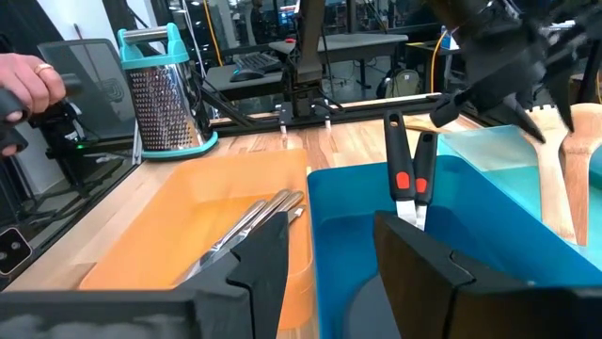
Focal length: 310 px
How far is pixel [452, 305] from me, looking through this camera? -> Looks like 6.0cm.
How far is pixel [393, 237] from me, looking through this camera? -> Looks like 8.7cm.
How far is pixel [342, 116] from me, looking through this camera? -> Looks like 75.1cm.
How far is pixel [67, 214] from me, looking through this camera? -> Looks like 48.4cm.
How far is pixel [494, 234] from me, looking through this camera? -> Looks like 29.7cm.
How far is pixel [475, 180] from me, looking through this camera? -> Looks like 32.7cm.
